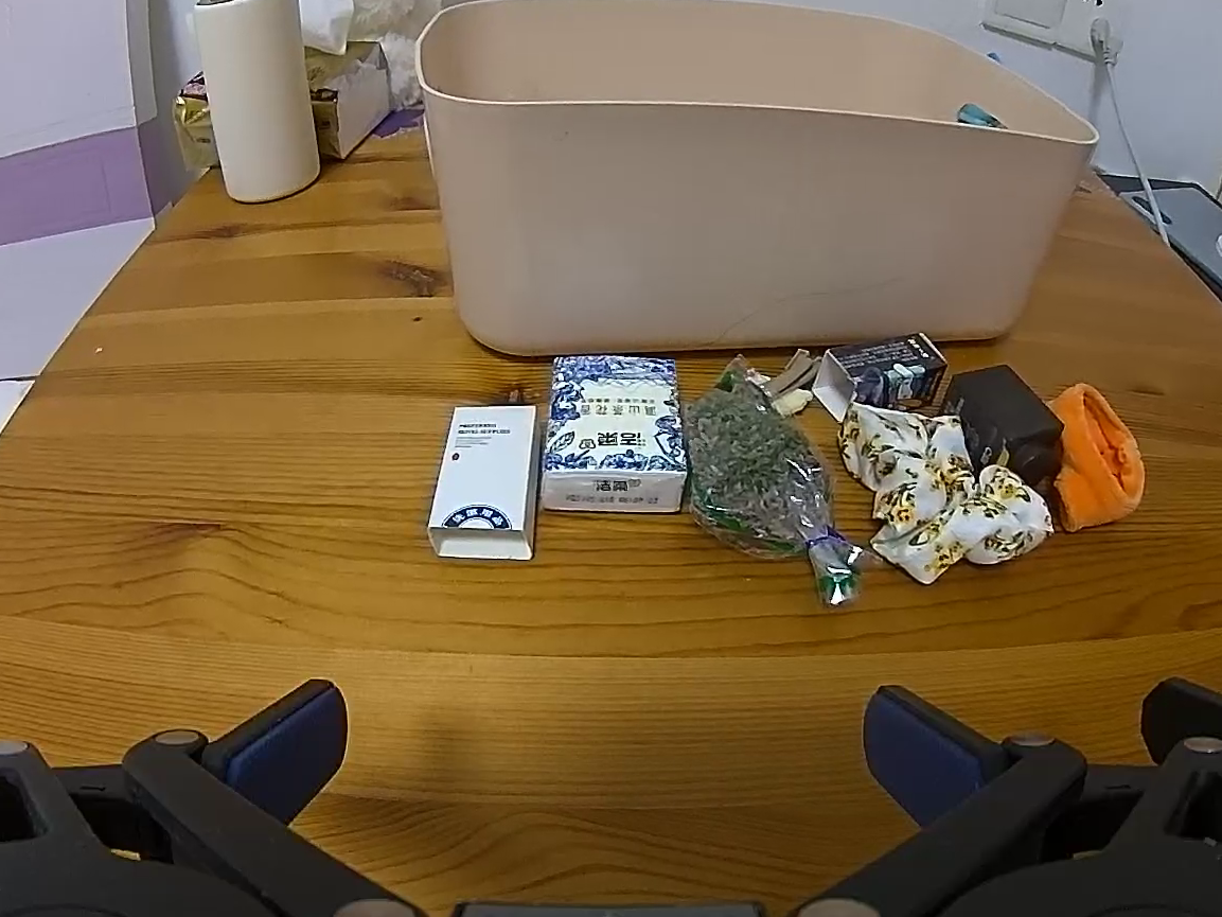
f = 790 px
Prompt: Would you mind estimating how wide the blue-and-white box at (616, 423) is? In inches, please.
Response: Around 1.8in across.

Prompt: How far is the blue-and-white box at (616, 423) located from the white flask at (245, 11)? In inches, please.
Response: Estimated: 13.3in.

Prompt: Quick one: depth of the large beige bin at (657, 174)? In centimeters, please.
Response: 26.1cm.

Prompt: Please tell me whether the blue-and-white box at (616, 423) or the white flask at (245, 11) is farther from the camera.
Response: That would be the white flask.

